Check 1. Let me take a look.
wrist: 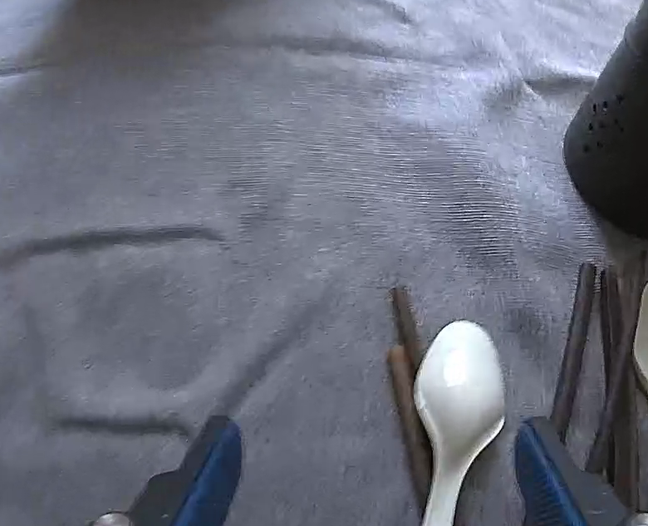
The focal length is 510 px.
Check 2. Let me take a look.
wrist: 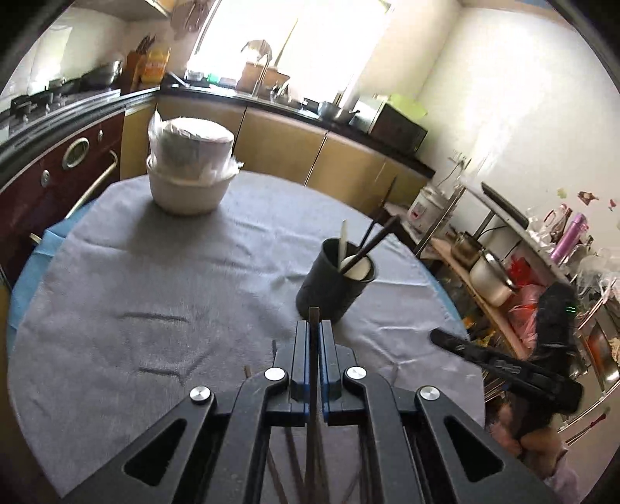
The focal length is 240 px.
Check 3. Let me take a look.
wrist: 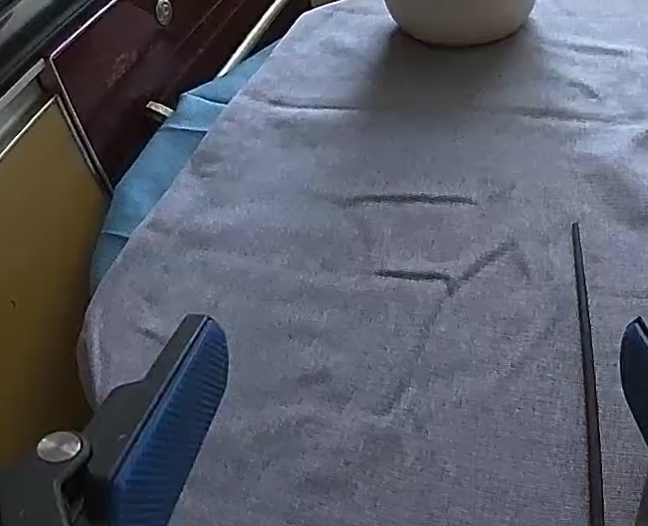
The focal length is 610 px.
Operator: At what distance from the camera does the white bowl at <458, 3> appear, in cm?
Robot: about 50.2 centimeters
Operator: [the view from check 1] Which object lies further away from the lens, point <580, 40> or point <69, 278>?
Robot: point <580, 40>
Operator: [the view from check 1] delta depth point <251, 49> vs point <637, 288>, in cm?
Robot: about 5.1 centimeters
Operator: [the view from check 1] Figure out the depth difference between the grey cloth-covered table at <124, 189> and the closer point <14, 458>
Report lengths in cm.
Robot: about 5.1 centimeters
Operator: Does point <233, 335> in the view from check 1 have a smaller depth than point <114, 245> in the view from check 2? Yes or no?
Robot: yes
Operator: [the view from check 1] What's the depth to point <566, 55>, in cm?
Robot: about 25.1 centimeters
